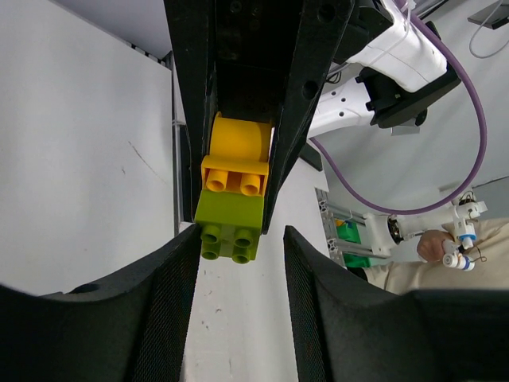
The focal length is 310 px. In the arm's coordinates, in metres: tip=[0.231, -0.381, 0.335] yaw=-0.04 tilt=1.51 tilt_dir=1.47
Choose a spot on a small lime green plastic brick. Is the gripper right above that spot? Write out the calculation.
Small lime green plastic brick: at (228, 216)
Spot straight below the gripper: (241, 229)
Error right in the picture ≈ -0.010 m
Error up in the picture ≈ 0.001 m
Picture right, in the arm's axes = (cos(yaw), sin(yaw)) = (cos(-0.04), sin(-0.04)) = (0.999, -0.040)
Picture up, in the arm's axes = (-sin(yaw), cos(yaw)) = (0.040, 0.999)
Move = error right × picture right + error up × picture up = -0.010 × (0.999, -0.040) + 0.001 × (0.040, 0.999) = (-0.010, 0.001) m
Target = tip + move = (0.231, -0.381) + (-0.010, 0.001) = (0.221, -0.380) m
Length of the move = √((-0.010)² + 0.001²) = 0.010 m
Lined up (within 0.02 m)? 0.010 < 0.02, so yes
